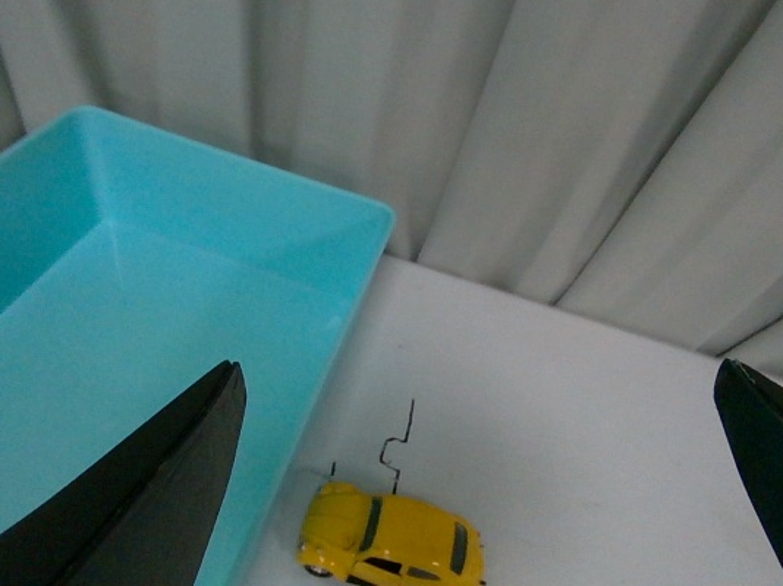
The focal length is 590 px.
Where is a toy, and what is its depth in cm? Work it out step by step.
Position in the image: (393, 544)
Endpoints: (304, 523), (483, 563)
Size in pixels = √((483 - 304)² + (563 - 523)²) = 183 px
True size ≈ 10.3 cm
Depth = focal length × true size / size in pixels = 590 × 10.3 / 183 = 33.2 cm
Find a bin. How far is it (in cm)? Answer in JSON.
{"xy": [245, 169], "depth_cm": 40.2}
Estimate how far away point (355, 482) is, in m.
0.370
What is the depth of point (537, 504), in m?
0.387
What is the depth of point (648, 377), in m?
0.488
